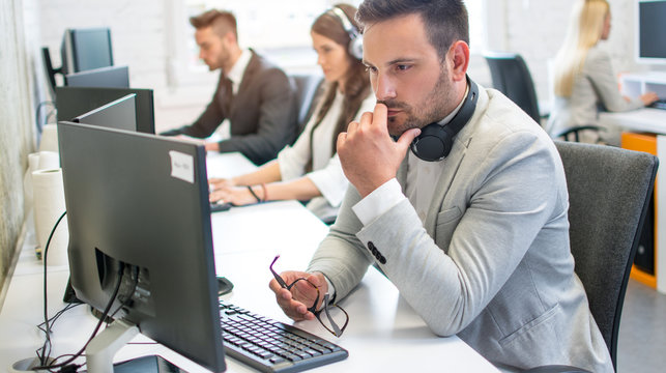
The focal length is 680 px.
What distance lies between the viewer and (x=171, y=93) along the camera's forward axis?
4.61 m

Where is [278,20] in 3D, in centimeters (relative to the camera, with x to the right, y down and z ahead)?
(-39, -117, 481)

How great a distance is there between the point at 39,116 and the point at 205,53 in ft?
2.97

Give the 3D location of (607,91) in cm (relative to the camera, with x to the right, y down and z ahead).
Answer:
(144, -50, 358)

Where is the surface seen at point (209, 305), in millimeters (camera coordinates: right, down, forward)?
(-145, 140, 806)

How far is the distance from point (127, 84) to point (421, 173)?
4.66ft

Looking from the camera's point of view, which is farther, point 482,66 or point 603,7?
point 482,66

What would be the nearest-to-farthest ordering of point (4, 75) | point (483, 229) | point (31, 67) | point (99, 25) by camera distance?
1. point (483, 229)
2. point (4, 75)
3. point (31, 67)
4. point (99, 25)

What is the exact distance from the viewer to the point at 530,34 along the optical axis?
16.5 feet

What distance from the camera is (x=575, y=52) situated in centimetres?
381

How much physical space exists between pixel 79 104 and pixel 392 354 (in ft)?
3.61

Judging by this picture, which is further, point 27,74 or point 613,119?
point 613,119

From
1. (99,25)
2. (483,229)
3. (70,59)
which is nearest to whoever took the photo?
(483,229)

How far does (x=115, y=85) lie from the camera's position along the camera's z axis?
2.24 metres

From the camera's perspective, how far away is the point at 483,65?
5.08 metres

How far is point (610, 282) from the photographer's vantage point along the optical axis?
1259 mm

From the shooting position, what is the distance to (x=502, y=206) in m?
1.09

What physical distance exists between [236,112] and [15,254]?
1.93 meters

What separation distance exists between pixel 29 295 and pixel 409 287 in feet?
2.57

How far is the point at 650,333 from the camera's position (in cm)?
246

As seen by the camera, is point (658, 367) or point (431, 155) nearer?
point (431, 155)

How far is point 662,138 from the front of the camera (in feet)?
8.79

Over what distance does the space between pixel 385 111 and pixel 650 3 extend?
3185 mm
